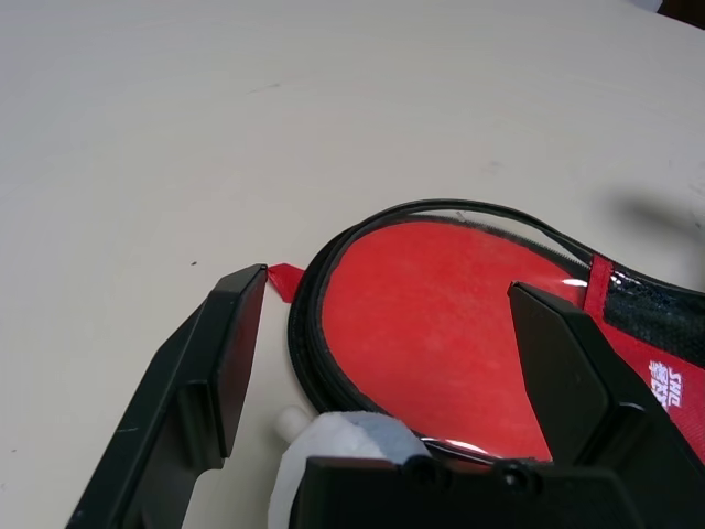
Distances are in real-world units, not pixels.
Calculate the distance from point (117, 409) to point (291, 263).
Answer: The 3D distance between point (117, 409) and point (291, 263) comes to 0.123 meters.
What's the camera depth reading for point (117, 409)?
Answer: Point (117, 409) has a depth from the camera of 0.215 meters.
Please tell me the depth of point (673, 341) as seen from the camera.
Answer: From the lens, point (673, 341) is about 0.258 meters away.
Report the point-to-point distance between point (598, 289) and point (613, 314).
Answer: Between point (598, 289) and point (613, 314), the distance is 0.017 meters.
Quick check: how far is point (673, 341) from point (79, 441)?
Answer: distance from point (673, 341) to point (79, 441) is roughly 0.328 meters
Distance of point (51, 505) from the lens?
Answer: The depth of point (51, 505) is 0.189 meters.
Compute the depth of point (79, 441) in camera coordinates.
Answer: The depth at point (79, 441) is 0.205 meters.
